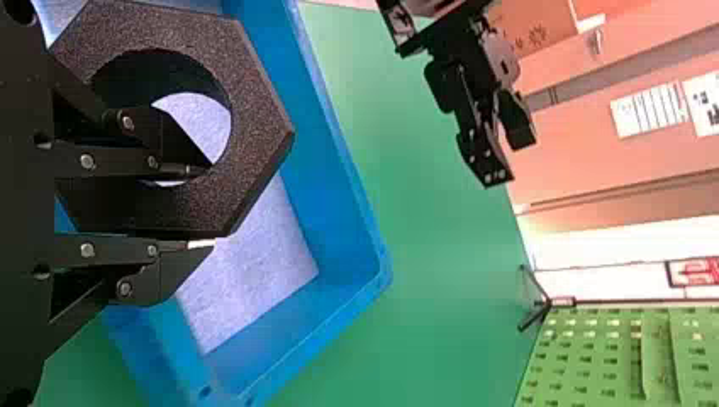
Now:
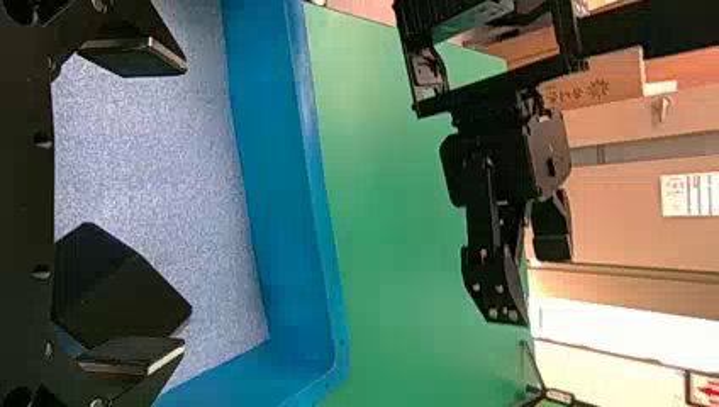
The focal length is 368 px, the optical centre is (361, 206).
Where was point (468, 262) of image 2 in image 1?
[462, 141]
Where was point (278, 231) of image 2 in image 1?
[309, 181]
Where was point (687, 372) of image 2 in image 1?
[667, 263]
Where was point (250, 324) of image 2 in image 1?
[301, 265]
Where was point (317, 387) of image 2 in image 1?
[371, 288]
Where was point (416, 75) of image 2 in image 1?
[393, 26]
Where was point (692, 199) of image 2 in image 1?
[641, 116]
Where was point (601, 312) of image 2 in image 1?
[587, 238]
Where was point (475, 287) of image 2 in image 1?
[471, 159]
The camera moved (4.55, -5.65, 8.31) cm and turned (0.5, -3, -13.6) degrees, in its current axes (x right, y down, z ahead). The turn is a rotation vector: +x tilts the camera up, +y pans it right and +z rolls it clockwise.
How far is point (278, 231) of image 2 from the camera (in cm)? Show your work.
Match in image 1: (309, 181)
Lens distortion: small
With the camera's turn undone = (309, 181) rotated by (-0.5, 3, 13.6) degrees = (335, 175)
Shift in x = 335 − 278 = 57 px
Pixels from centre = 335 − 361 = -26 px
Depth = (focal length × move right − pixels from centre × move ahead) / shift = (368 × 4.55 − (-26) × 8.31) / 57 = (1674.4 − (-216.06)) / 57 = 1890.46 / 57 = 33.2 cm
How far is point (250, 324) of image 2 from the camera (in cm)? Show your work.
Match in image 1: (301, 265)
Lens distortion: small
With the camera's turn undone = (301, 265) rotated by (-0.5, 3, 13.6) degrees = (308, 254)
Shift in y = 254 − 324 = -70 px
Pixels from centre = 254 − 206 = 48 px
Depth = (focal length × move down − pixels from centre × move ahead) / shift = (368 × (-5.65) − 48 × 8.31) / (-70) = (-2079.2 − 398.88) / (-70) = -2478.08 / (-70) = 35.4 cm
